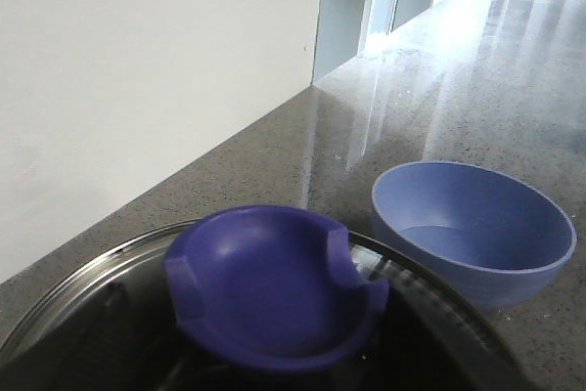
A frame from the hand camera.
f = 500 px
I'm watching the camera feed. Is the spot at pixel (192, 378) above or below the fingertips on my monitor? below
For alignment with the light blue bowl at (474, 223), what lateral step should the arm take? 196 millimeters to the right
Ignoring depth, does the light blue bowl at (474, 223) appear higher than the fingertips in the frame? yes
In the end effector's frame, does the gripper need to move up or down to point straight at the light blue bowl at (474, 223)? down
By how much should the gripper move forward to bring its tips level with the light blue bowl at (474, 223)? approx. 308 millimeters
